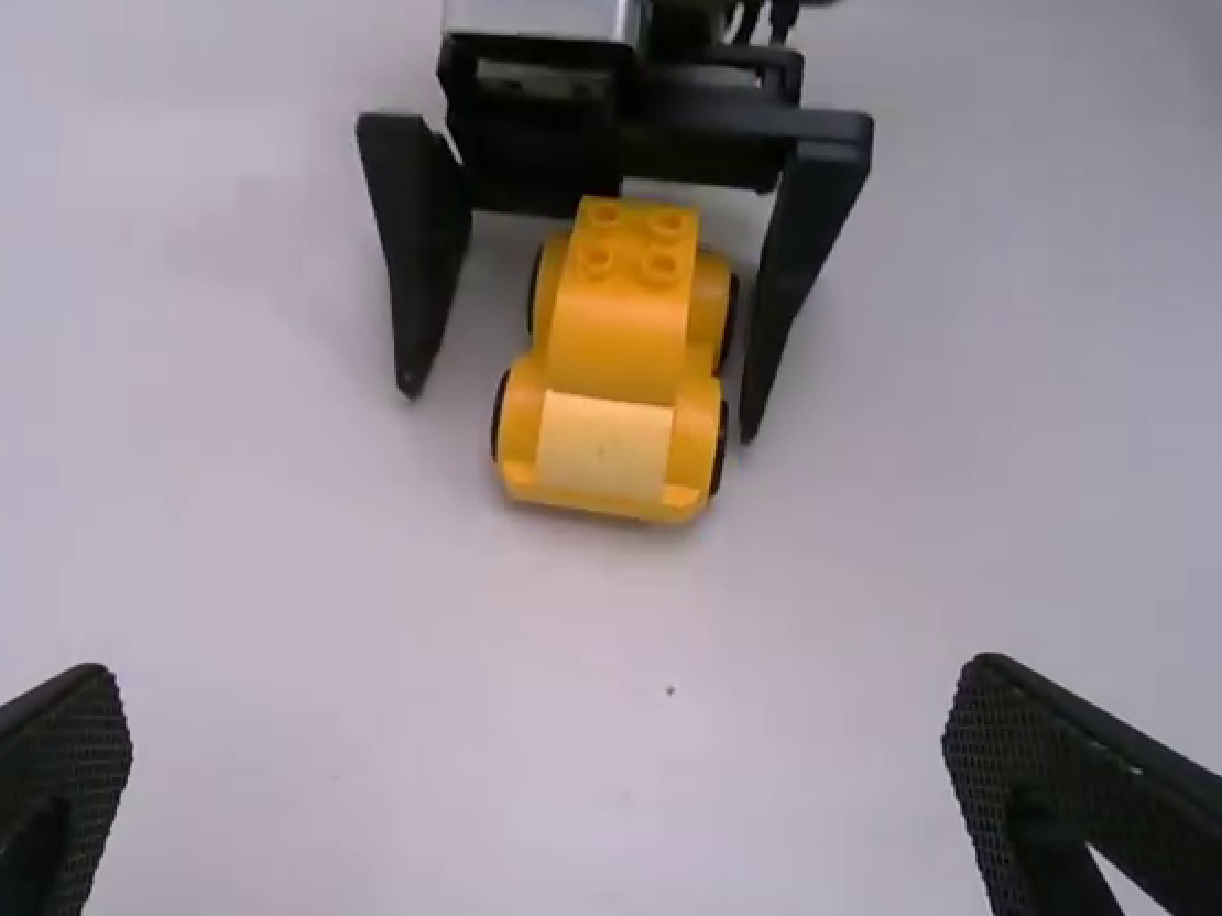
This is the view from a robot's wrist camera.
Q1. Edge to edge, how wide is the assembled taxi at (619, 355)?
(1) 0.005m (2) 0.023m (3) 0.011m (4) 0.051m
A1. 4

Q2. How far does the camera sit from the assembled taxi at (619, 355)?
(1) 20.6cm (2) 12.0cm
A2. 1

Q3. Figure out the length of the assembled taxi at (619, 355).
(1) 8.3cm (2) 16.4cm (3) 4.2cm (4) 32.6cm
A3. 1

